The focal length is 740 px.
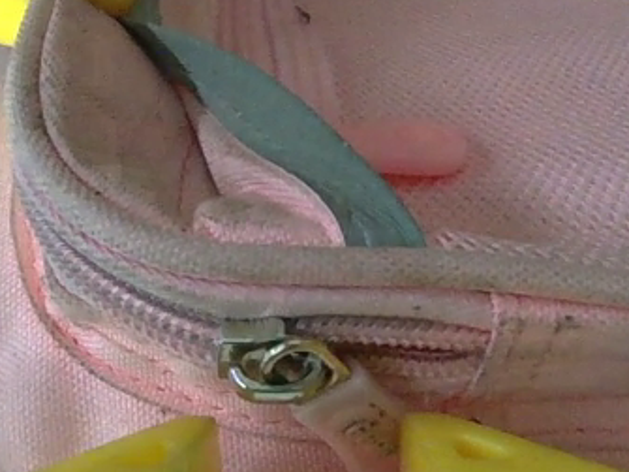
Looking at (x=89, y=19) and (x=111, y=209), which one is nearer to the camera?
(x=111, y=209)

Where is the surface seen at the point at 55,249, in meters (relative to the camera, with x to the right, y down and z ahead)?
(-0.033, 0.002, 0.092)

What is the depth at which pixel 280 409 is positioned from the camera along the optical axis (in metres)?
0.100

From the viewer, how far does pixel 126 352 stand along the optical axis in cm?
10.3

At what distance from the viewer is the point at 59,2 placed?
0.108m

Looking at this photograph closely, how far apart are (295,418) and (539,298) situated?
0.035 metres

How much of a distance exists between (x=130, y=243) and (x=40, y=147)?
18 millimetres

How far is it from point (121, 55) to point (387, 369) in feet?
0.197

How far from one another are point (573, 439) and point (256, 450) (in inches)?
1.86

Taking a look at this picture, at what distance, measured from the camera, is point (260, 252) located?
8.9 centimetres

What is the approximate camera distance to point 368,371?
3.75 inches

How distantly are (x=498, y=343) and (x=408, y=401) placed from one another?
1.5cm

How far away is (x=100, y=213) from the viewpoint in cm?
8.7

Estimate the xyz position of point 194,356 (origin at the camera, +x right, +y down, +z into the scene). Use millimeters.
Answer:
(-15, 15, 93)

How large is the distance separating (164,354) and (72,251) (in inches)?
0.70

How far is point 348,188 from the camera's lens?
0.097m

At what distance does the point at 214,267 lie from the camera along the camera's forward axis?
86 millimetres

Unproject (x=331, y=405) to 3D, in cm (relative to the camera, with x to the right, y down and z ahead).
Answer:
(0.2, 2.1, 9.5)

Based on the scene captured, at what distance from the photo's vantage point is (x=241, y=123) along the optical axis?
4.04 inches
